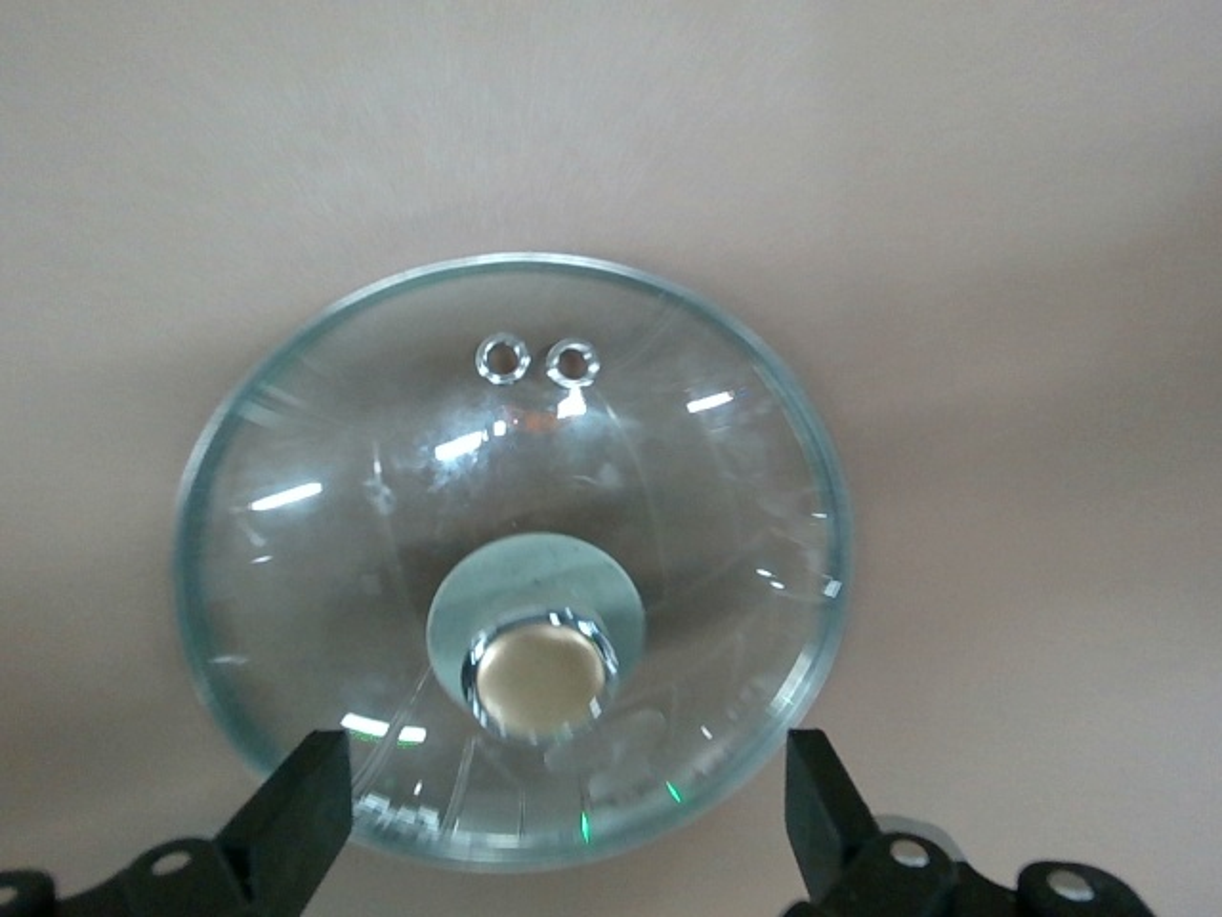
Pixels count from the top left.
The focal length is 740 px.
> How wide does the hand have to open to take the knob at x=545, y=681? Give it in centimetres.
4.5
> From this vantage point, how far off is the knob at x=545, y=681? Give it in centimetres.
21.5
